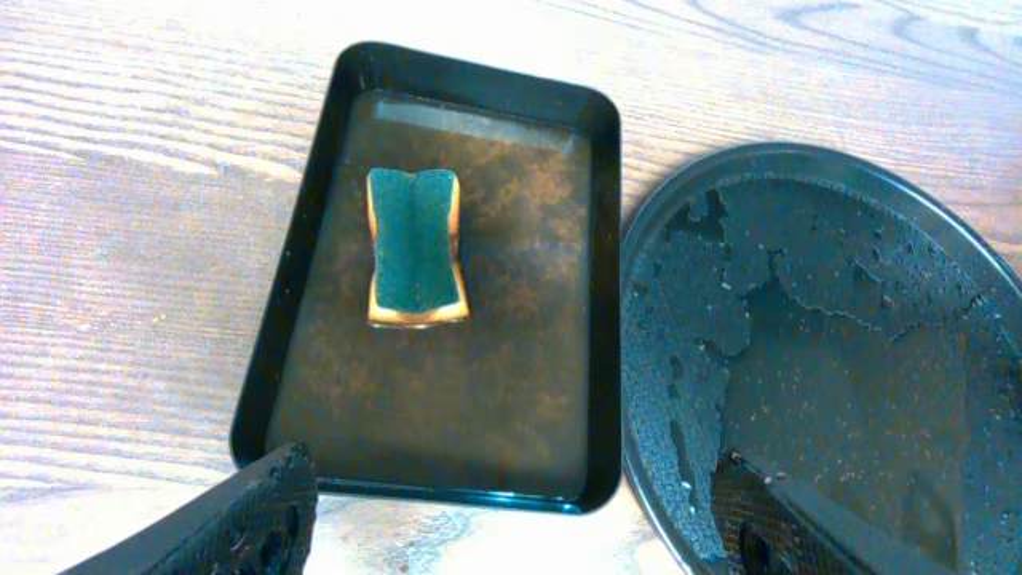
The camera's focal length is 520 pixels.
Taking its longest dimension, the sponge measures about 9.1 cm.
Measured across, the sponge comes to 4.6 cm.
The wet rectangular black tray at [459, 412] lies at a distance from the sponge at [417, 288] of about 7.4 cm.
The real width of the wet rectangular black tray is roughly 19.0 cm.
